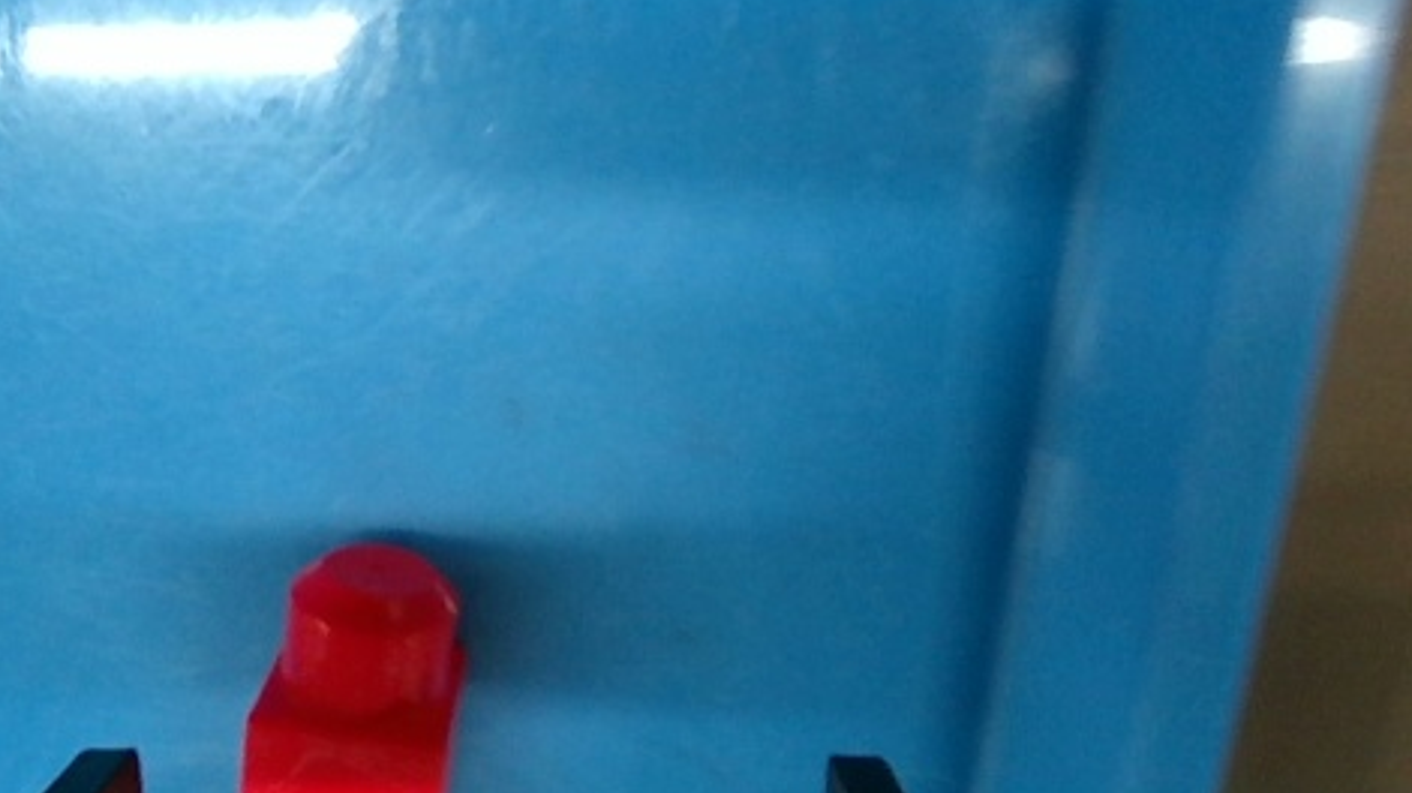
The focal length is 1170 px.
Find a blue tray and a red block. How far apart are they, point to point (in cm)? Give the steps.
Blue tray: at (704, 145), depth ≈ 18.1 cm
Red block: at (349, 725), depth ≈ 17.7 cm
Gap across the image ≈ 10.4 cm
Depth gap = 18.1 − 17.7 = 0.4 cm
Straight-line distance = √(gap across the image² + depth gap²) = √(10.4² + 0.4²) = 10.4 cm
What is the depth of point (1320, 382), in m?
0.192
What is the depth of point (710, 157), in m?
0.182
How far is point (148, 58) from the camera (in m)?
0.179
